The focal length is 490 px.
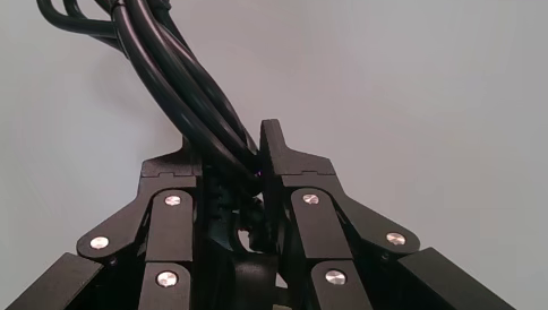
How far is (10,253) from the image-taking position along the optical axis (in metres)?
0.250

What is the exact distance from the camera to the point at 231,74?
29.8 cm

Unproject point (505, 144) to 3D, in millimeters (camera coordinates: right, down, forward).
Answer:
(107, -5, 248)

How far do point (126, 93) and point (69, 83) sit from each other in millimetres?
47

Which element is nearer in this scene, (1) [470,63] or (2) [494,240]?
(2) [494,240]

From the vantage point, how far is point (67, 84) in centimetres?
31.4

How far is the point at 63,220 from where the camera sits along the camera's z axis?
10.13 inches

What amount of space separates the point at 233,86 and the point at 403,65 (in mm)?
96

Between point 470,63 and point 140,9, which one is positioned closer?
point 140,9

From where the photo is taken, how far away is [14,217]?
0.262 m

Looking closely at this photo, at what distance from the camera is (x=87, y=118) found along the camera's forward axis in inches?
11.64

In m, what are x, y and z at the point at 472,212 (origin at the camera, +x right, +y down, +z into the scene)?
(0.086, 0.025, 0.233)

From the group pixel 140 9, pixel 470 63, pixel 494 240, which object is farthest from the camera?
pixel 470 63

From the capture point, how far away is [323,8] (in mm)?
317

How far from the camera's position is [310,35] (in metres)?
0.306

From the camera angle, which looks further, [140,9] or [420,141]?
[420,141]

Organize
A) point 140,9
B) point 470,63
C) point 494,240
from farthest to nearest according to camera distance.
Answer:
point 470,63, point 494,240, point 140,9

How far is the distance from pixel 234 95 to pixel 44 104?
0.129m

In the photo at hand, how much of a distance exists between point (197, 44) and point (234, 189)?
0.194 metres

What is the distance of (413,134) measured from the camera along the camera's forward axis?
25.8cm

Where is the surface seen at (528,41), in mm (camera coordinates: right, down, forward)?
(133, -61, 280)

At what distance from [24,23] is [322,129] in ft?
0.842
